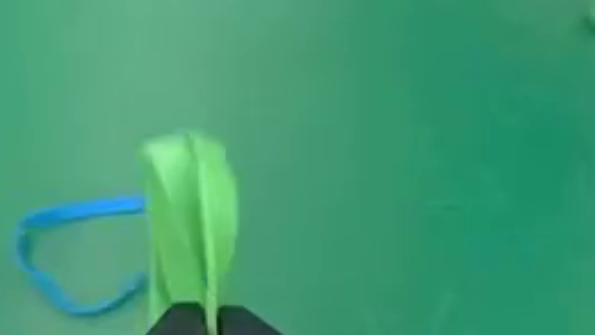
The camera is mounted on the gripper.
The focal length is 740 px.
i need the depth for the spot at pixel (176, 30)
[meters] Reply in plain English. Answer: The spot at pixel (176, 30) is at a depth of 0.328 meters.
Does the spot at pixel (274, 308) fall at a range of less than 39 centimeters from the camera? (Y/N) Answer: Y
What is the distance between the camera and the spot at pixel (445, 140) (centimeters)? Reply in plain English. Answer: From where the picture was taken, the spot at pixel (445, 140) is about 32.8 centimeters away.
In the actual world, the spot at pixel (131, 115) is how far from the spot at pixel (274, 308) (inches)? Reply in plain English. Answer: Measured in 3D, the distance from the spot at pixel (131, 115) to the spot at pixel (274, 308) is 4.0 inches.
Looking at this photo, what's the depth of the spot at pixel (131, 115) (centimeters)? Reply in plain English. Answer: The z-distance from the camera to the spot at pixel (131, 115) is 30.8 centimeters.
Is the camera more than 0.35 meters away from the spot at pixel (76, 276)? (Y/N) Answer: N
